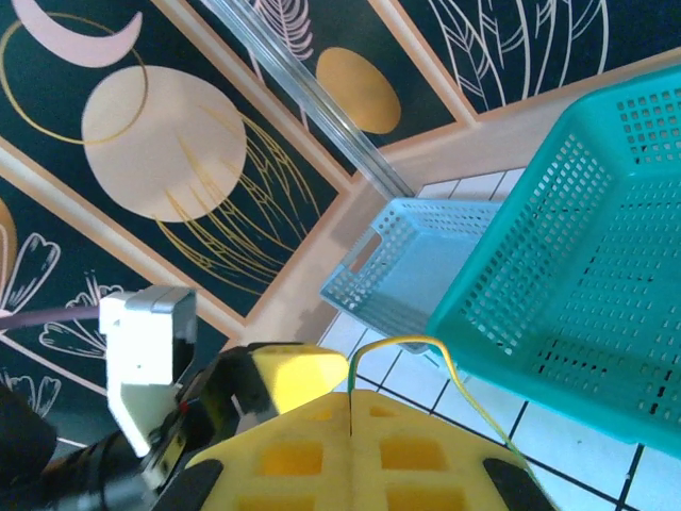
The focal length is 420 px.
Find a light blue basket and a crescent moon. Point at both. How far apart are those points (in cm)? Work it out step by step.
Light blue basket: pixel (400, 268), depth ≈ 70.3 cm
Crescent moon: pixel (81, 50), depth ≈ 62.1 cm
Offset across the image ≈ 58.7 cm
Depth offset = 70.3 - 62.1 = 8.2 cm
Distance = sqrt(offset across the image^2 + depth offset^2) = sqrt(58.7^2 + 8.2^2) = 59.3 cm
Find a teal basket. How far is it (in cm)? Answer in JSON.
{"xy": [559, 311], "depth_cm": 43.5}
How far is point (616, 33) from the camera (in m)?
0.43
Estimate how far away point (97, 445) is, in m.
0.23
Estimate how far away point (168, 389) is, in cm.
22.9
